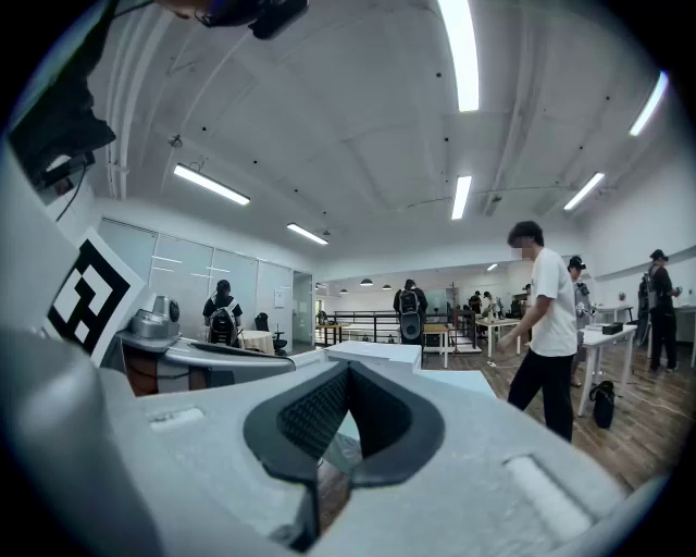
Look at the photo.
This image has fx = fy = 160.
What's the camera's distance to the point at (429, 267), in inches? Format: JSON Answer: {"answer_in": 156.4}
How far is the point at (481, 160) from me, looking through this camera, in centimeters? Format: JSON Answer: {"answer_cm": 202.0}
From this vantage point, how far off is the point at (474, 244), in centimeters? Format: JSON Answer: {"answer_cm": 348.5}
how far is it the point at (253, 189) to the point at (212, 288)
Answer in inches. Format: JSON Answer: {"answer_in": 86.4}
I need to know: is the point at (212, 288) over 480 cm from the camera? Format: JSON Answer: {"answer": false}
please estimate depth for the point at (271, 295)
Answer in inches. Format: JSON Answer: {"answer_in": 149.8}
